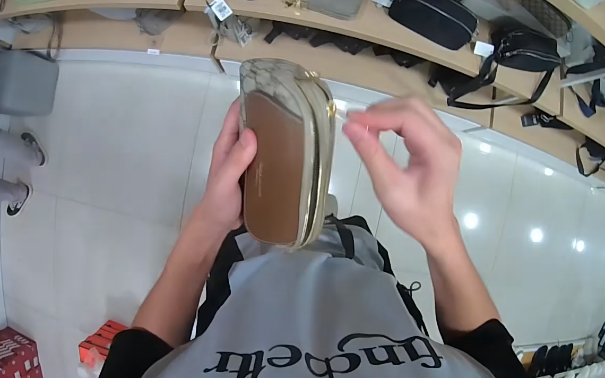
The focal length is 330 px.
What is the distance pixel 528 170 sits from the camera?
1.721 m

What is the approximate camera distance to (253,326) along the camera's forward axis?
0.955 feet

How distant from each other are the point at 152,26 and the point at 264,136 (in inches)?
42.84

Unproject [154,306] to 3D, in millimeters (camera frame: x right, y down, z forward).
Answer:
(-186, 148, 362)

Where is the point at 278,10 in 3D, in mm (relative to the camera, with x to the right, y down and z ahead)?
(-59, -463, 753)

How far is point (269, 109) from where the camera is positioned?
0.276m

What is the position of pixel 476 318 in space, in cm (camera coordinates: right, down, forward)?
(21.6, 15.7, 33.7)

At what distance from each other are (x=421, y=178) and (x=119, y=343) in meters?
0.396

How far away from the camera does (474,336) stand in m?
0.354

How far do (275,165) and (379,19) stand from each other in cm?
67.8

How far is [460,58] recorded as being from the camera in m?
0.779

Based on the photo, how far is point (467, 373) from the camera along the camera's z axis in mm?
227

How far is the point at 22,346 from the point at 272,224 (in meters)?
2.060

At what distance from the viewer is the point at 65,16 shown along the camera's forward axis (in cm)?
106.2

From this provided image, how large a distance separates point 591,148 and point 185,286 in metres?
1.963

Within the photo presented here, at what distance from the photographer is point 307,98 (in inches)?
10.33

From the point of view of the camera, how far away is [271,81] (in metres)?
0.268
